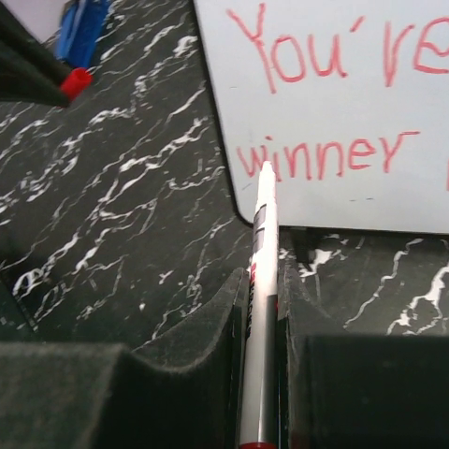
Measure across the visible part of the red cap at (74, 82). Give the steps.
Real span: about 2.3 cm
Endpoints: (64, 93), (87, 70)
Apparent span = sqrt((87 - 64)^2 + (93 - 70)^2) = 33 px
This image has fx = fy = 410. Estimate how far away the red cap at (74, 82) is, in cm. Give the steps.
Depth = focal length * real span / apparent span = 410 * 2.3 / 33 = 28.6 cm
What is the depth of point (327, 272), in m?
0.35
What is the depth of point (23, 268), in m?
0.45
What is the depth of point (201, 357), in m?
0.07
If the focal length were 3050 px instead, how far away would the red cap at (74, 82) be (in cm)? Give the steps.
Depth = focal length * real span / apparent span = 3050 * 2.3 / 33 = 212.6 cm
